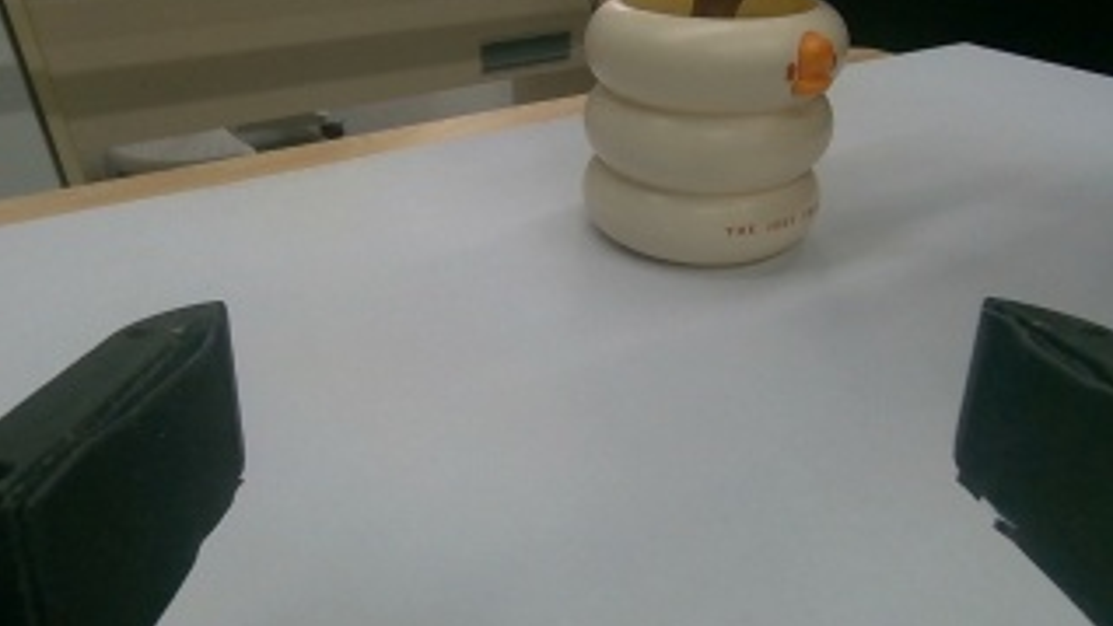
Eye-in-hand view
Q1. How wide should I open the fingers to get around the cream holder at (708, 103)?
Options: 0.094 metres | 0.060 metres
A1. 0.094 metres

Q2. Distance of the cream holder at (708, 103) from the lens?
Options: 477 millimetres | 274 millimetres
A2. 274 millimetres

